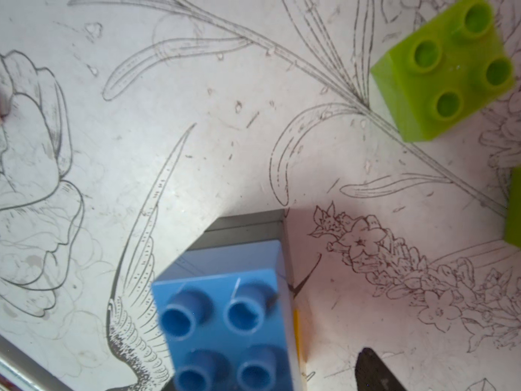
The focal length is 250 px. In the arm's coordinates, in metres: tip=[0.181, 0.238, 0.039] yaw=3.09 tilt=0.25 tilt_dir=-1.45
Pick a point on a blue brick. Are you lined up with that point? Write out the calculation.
Blue brick: at (222, 296)
Spot straight below the gripper: (283, 364)
Offset right in the picture ≈ -0.014 m
Offset up in the picture ≈ 0.040 m
Picture right, in the arm's axes = (cos(yaw), sin(yaw)) = (cos(3.09), sin(3.09)) = (-0.999, 0.052)
Picture up, in the arm's axes = (-sin(yaw), cos(yaw)) = (-0.052, -0.999)
Move = offset right · picture right + offset up · picture up = -0.014 · (-0.999, 0.052) + 0.040 · (-0.052, -0.999) = (0.012, -0.041) m
Target = tip + move = (0.181, 0.238) + (0.012, -0.041) = (0.193, 0.197) m
Distance to move = √(0.012² + (-0.041)²) = 0.043 m
Lined up (within 0.02 m)? 0.043 ≥ 0.02, so no
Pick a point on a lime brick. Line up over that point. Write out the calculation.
Lime brick: at (444, 72)
Spot straight below the gripper: (283, 364)
Offset right in the picture ≈ 0.050 m
Offset up in the picture ≈ 0.096 m
Picture right, in the arm's axes = (cos(yaw), sin(yaw)) = (cos(3.09), sin(3.09)) = (-0.999, 0.052)
Picture up, in the arm's axes = (-sin(yaw), cos(yaw)) = (-0.052, -0.999)
Move = offset right · picture right + offset up · picture up = 0.050 · (-0.999, 0.052) + 0.096 · (-0.052, -0.999) = (-0.055, -0.093) m
Target = tip + move = (0.181, 0.238) + (-0.055, -0.093) = (0.126, 0.145) m
Distance to move = √((-0.055)² + (-0.093)²) = 0.108 m
Lined up already (within 0.02 m)? 0.108 ≥ 0.02, so no
